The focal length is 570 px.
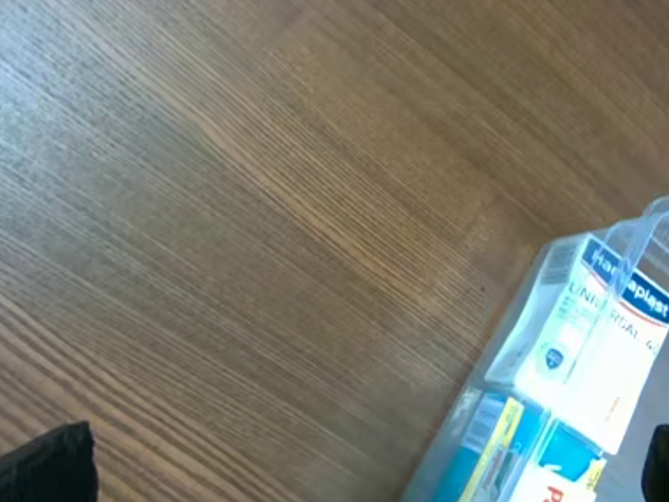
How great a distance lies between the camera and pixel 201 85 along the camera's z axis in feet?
1.048

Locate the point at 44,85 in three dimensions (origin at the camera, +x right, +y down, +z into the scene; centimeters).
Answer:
(-14.6, -8.4, 29.7)

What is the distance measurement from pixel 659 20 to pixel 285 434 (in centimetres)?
40.9

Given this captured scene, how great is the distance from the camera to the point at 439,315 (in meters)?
0.348

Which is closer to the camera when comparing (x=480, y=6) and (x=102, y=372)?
(x=102, y=372)

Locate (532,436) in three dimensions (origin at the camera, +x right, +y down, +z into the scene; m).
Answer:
(0.107, 0.100, 0.300)

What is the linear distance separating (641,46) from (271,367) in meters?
0.360

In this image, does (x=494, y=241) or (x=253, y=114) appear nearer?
(x=253, y=114)

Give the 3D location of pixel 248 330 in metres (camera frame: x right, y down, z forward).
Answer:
(-0.046, 0.044, 0.315)

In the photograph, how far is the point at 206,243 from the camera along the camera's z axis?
0.313 m

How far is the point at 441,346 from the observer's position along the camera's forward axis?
34.6 cm

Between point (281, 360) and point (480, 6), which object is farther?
point (480, 6)

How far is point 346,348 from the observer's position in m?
0.329

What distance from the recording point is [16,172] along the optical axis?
0.290m

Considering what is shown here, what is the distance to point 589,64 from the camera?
0.399 m

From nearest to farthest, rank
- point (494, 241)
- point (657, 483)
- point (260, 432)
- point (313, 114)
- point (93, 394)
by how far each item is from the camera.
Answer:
point (657, 483), point (93, 394), point (260, 432), point (313, 114), point (494, 241)

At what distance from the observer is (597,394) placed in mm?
319

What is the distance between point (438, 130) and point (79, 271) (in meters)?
0.221

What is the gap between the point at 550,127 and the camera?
384 mm

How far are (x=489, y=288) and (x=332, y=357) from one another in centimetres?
11.1

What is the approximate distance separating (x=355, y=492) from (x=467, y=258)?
6.08 inches

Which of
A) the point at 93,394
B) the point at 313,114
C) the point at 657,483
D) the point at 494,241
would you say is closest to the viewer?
the point at 657,483

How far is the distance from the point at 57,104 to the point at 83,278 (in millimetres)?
89
